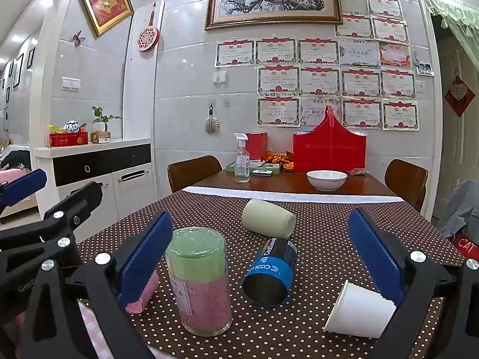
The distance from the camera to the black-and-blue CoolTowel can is 27 centimeters.
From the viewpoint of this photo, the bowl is 83 centimeters away.
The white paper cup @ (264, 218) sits 48 centimeters from the camera.
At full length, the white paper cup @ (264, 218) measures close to 12 centimeters.
